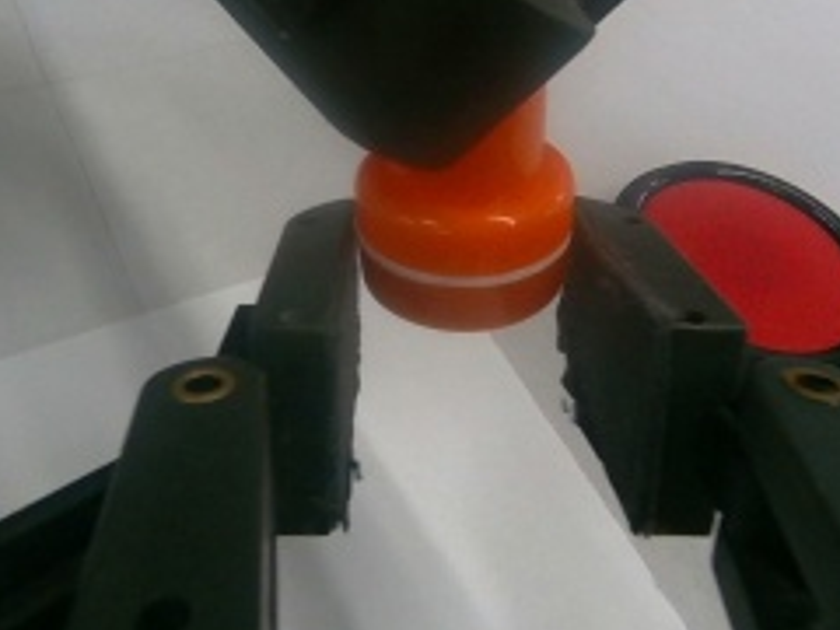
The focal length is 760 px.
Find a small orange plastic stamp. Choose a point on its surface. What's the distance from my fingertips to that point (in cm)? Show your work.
Where the fingertips would meet: at (454, 263), depth ≈ 11.2 cm
Small orange plastic stamp: at (463, 225), depth ≈ 8.8 cm
Forward = object depth − fingertip depth = 8.8 − 11.2 = -2.4 cm
Right of the fingertips ≈ -0.1 cm
Down from the fingertips ≈ -0.6 cm
Total distance = √(forward² + right² + down²) = √((-2.4)² + (-0.1)² + (-0.6)²) = 2.5 cm
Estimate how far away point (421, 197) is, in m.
0.090
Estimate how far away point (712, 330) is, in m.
0.072
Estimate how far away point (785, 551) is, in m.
0.066
